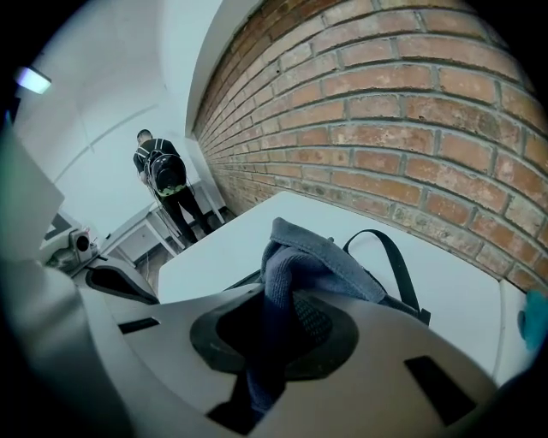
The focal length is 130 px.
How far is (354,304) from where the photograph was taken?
0.207ft

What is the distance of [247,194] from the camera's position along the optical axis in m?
1.027

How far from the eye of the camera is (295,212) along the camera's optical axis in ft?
1.411

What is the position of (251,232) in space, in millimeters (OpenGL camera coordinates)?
(-79, -37, -404)

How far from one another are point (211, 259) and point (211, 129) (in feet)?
3.688

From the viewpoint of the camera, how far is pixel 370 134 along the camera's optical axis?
0.699 ft

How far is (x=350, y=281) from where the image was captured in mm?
89

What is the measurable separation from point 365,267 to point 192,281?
42.3 centimetres

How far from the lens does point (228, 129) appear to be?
70.1cm

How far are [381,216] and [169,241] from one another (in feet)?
8.953

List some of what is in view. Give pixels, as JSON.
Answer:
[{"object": "person", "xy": [181, 204]}]

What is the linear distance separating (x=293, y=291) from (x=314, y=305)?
22 millimetres

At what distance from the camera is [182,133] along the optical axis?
1434 mm

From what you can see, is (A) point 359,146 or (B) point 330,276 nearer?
(B) point 330,276

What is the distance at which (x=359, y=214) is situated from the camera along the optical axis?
343 millimetres

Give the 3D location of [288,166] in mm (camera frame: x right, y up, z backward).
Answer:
(51, 213, -482)

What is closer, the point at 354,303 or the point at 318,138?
the point at 354,303

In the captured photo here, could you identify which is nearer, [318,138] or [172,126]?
[318,138]
